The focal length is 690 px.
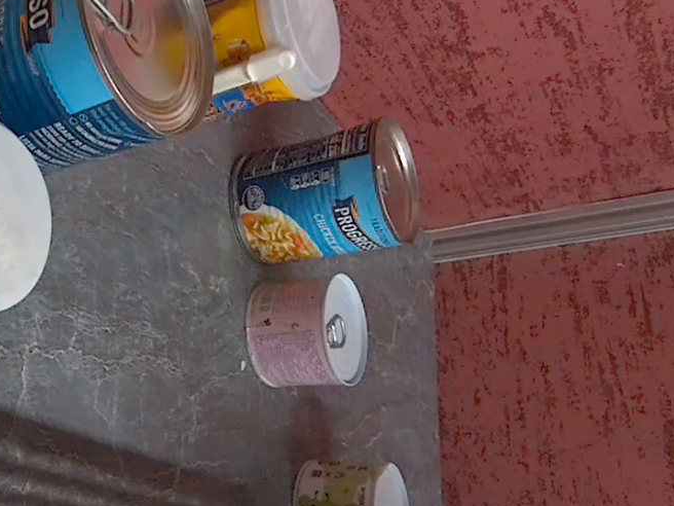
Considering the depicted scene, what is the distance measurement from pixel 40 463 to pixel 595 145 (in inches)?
27.93

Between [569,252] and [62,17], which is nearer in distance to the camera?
[62,17]

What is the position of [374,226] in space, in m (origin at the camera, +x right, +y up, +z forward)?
(0.019, 0.017, 0.494)

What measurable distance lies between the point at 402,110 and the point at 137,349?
18.73 inches

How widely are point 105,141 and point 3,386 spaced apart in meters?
0.126

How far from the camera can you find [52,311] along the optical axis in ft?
1.100

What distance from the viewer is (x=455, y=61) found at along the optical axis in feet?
2.376

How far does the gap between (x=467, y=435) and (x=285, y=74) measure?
734mm

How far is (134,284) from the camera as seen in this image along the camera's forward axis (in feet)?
1.314

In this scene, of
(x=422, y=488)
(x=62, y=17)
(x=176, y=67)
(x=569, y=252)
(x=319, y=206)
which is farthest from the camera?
(x=569, y=252)

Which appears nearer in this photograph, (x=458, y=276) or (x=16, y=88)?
(x=16, y=88)

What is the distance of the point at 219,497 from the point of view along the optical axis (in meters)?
0.455

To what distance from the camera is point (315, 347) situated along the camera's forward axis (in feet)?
1.635

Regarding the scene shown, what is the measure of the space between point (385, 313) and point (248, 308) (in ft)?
0.968

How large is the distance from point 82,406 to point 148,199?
0.443 feet

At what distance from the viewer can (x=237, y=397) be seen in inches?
19.55

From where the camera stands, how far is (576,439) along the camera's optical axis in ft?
3.019

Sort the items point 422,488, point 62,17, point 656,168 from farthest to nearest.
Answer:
point 656,168 → point 422,488 → point 62,17

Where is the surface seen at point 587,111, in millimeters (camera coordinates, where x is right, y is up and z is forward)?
(236, 136, 808)

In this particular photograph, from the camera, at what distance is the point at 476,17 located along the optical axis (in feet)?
2.201

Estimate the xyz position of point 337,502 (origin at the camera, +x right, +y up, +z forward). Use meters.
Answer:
(-0.006, -0.172, 0.538)

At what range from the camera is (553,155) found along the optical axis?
88.2cm
